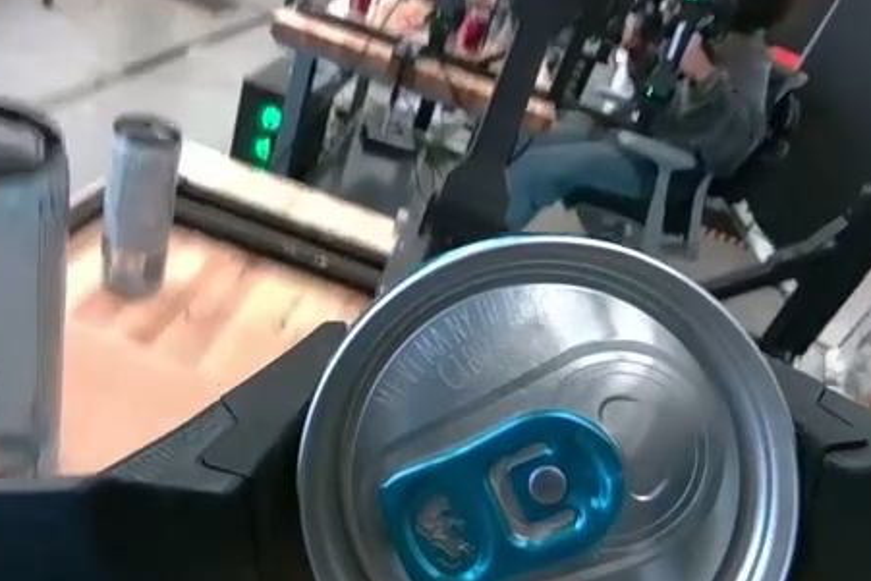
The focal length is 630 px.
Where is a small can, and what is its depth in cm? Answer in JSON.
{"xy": [141, 184], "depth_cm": 52.8}
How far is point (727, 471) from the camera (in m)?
0.066
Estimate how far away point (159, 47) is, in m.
3.482
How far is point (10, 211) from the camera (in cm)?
17.5
